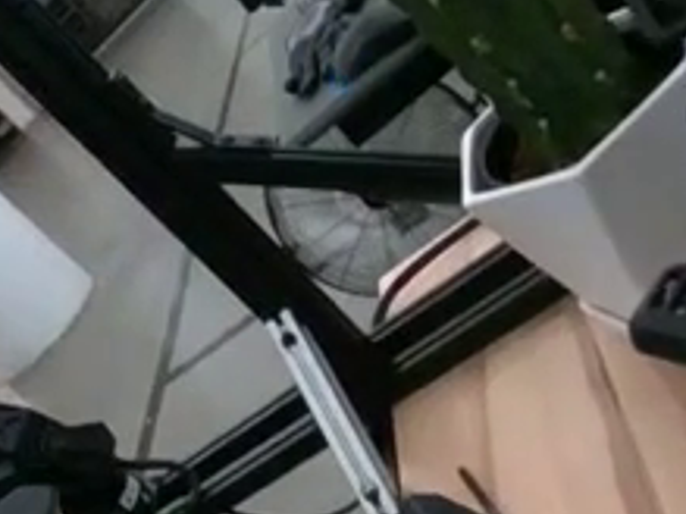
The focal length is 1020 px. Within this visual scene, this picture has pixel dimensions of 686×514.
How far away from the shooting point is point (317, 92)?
1174mm

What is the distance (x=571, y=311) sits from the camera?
2.214 feet

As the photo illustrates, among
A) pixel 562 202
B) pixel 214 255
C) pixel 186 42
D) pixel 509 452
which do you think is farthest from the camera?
pixel 186 42

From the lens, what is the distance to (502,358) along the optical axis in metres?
0.688

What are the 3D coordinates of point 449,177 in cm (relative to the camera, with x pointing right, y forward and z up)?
(6.1, 65.3, 4.7)

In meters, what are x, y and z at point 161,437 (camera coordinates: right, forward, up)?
(-0.581, 3.191, -0.575)

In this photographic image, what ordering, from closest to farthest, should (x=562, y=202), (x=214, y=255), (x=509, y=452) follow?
(x=562, y=202)
(x=509, y=452)
(x=214, y=255)

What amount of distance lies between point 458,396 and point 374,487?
0.088m

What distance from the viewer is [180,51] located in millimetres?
5286

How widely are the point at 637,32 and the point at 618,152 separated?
0.302 ft

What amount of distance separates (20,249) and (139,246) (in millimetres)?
710

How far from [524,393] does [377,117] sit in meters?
0.517

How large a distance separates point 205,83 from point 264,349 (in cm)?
214.3

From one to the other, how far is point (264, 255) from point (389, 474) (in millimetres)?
164

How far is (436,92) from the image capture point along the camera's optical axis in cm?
118.5

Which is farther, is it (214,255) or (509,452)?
(214,255)

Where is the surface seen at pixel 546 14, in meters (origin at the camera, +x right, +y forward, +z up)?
(0.090, 0.513, 0.111)

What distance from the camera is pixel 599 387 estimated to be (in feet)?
1.980

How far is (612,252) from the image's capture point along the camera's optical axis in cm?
53.3

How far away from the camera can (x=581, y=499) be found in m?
0.545

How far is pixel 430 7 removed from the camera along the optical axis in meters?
0.514

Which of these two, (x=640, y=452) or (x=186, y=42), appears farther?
(x=186, y=42)
